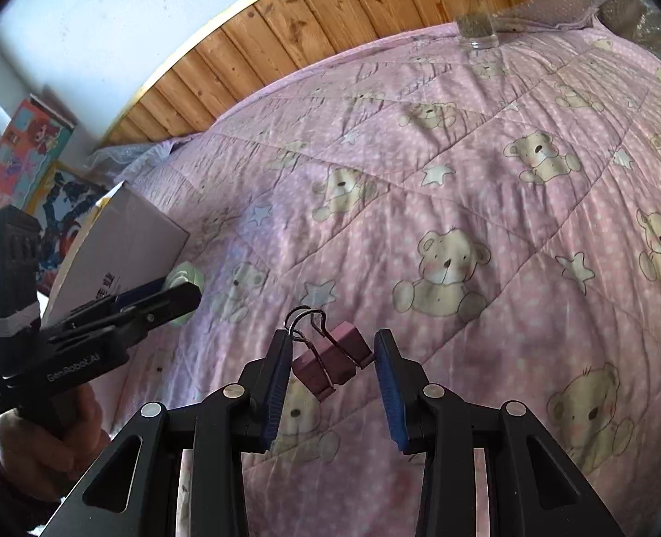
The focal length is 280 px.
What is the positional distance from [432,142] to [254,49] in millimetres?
488

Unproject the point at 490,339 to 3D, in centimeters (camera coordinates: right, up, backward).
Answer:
(8.3, -3.7, -12.6)

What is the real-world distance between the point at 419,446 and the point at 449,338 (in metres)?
0.08

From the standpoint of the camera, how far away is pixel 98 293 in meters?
0.24

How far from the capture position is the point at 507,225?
150mm

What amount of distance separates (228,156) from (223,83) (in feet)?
0.93

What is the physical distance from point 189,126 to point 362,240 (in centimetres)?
72.2

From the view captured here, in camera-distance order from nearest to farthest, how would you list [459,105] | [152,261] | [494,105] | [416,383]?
1. [416,383]
2. [494,105]
3. [459,105]
4. [152,261]

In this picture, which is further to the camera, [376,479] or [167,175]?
[167,175]

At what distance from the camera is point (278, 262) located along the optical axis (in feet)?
0.76

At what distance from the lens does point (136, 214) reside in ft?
0.90

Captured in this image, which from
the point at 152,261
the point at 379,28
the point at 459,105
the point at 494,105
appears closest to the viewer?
the point at 494,105

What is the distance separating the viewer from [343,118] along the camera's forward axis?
0.31 m

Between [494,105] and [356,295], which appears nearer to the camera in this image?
[356,295]

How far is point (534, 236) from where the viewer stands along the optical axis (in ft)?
0.45

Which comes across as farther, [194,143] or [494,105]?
[194,143]

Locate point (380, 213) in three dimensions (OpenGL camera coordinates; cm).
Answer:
(3.7, 4.1, -20.6)

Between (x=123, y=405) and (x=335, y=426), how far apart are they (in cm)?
28.4

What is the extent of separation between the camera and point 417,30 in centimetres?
35.4

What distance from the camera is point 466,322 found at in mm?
137

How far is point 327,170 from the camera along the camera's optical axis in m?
0.27

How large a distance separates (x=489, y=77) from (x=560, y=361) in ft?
1.02

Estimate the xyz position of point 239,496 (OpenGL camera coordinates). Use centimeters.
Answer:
(-2.1, -5.2, -4.6)
